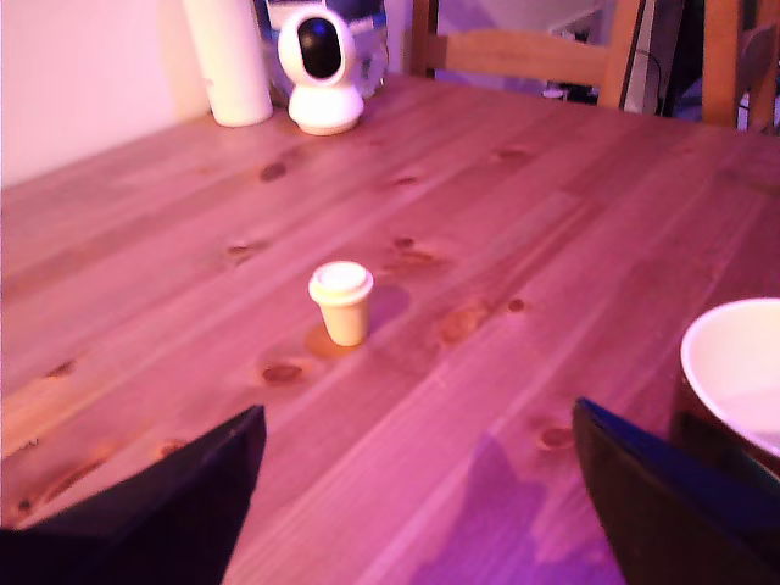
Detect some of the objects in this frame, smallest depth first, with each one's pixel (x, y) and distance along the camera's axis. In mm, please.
1. white bowl: [730, 354]; 229 mm
2. small toy coffee cup: [341, 289]; 298 mm
3. wooden chair: [736, 61]; 500 mm
4. white security camera: [316, 48]; 534 mm
5. white cylinder: [226, 37]; 566 mm
6. wooden chair: [538, 55]; 731 mm

